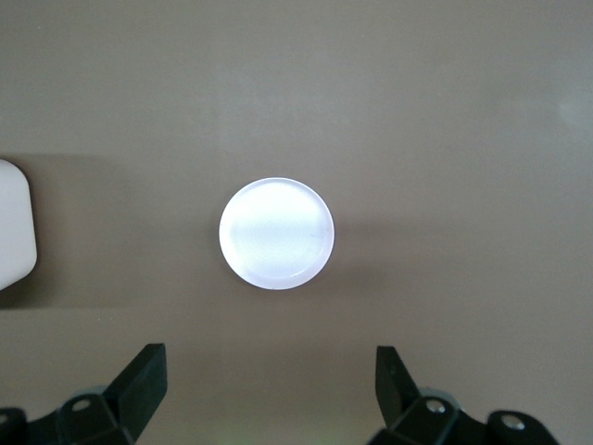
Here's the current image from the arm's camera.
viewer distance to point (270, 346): 63.1 centimeters.
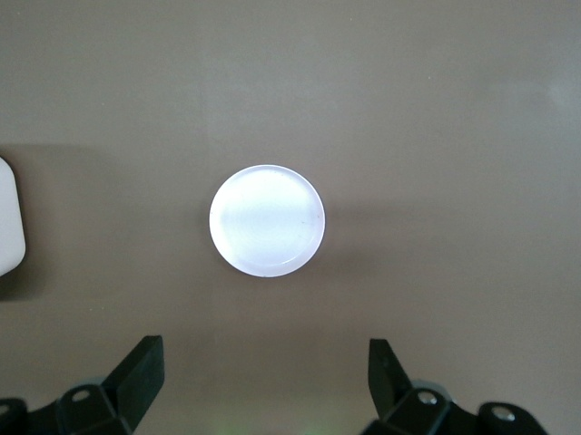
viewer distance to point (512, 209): 59.2 centimeters.
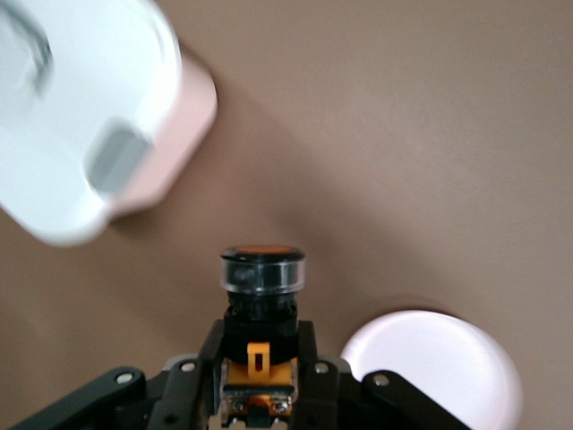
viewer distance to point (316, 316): 43.1 centimeters.
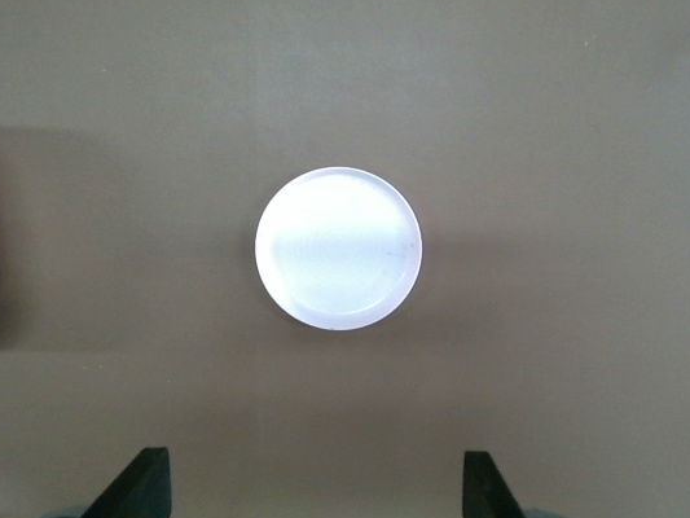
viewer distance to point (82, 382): 61.4 centimeters.
